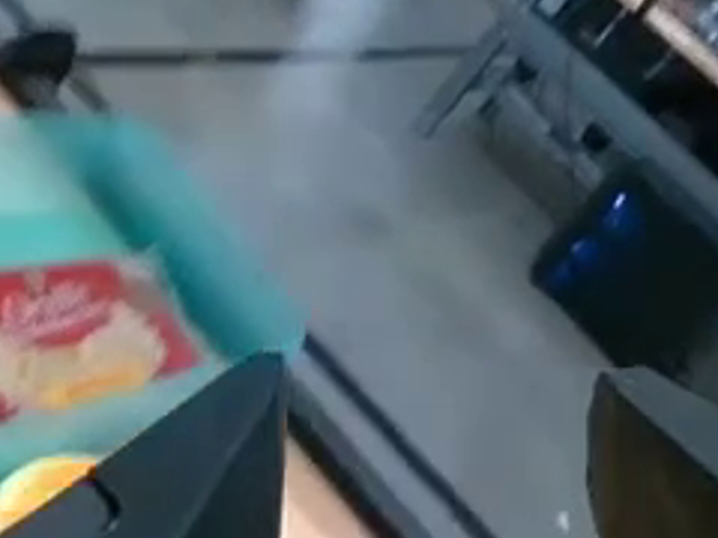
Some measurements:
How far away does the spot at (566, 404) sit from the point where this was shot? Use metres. 2.70
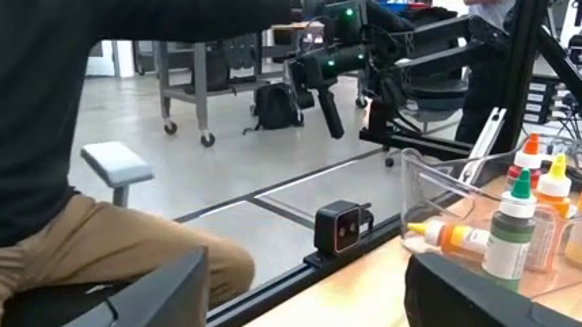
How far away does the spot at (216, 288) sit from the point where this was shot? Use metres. 0.67
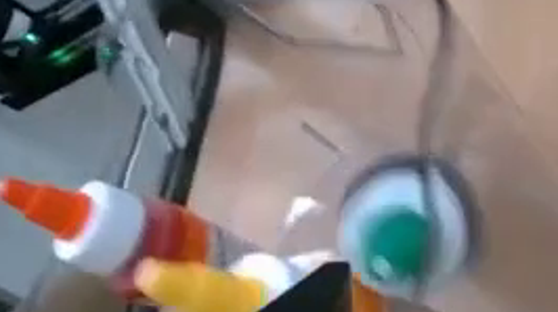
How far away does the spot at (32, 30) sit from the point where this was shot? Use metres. 0.62
